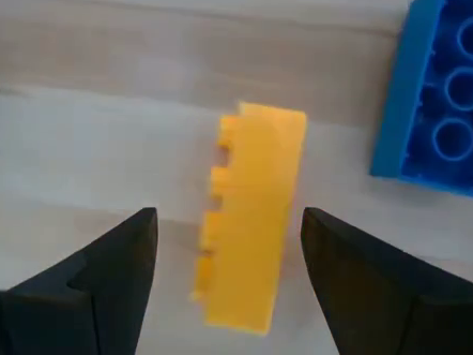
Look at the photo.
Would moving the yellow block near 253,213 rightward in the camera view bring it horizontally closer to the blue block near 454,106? Yes
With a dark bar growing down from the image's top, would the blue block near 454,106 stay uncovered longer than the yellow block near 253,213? No
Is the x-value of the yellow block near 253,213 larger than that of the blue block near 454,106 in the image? No
